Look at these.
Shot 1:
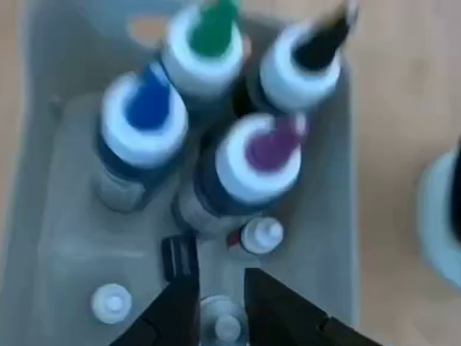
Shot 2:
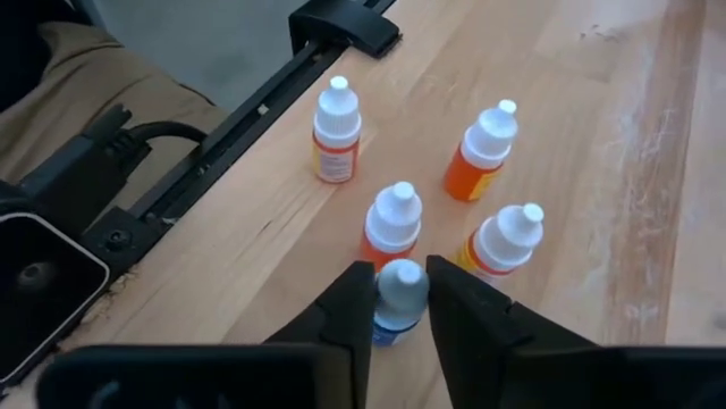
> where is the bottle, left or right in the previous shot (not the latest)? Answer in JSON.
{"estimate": "left"}
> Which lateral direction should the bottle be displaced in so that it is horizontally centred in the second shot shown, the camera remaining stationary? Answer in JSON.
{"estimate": "left"}
